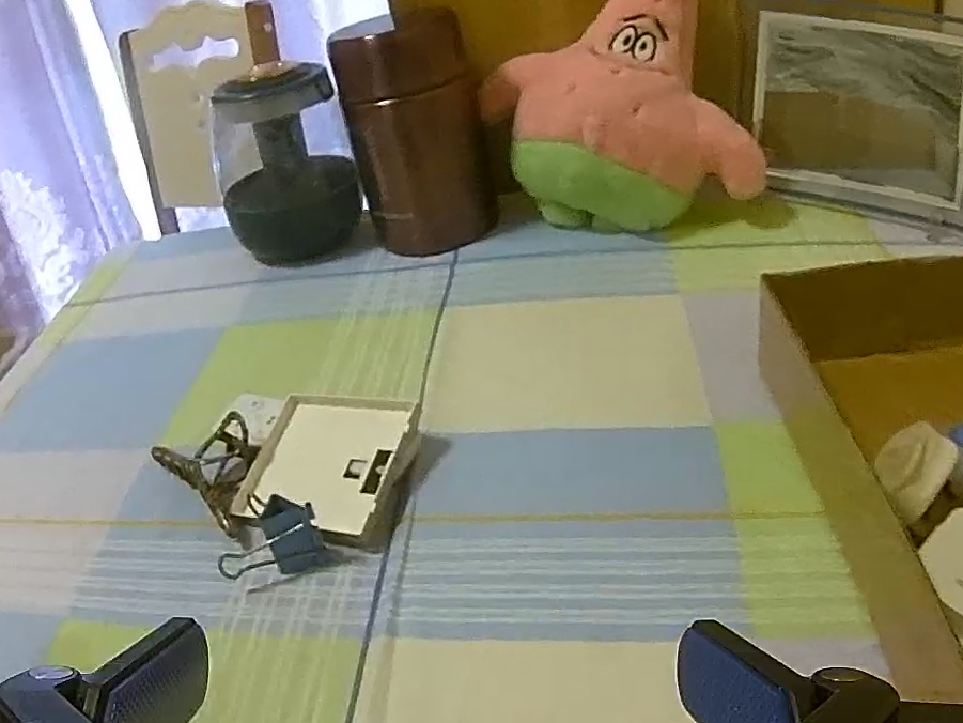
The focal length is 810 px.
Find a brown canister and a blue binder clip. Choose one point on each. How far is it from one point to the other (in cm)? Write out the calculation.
Brown canister: at (401, 71), depth ~ 57.0 cm
Blue binder clip: at (294, 544), depth ~ 39.0 cm
Offset across the image ~ 33.6 cm
Depth offset = 57.0 - 39.0 = 18.0 cm
Distance = sqrt(offset across the image**2 + depth offset**2) = sqrt(33.6**2 + 18.0**2) = 38.1 cm
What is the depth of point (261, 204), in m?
0.655
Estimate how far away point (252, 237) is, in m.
0.671
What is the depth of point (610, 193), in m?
0.580
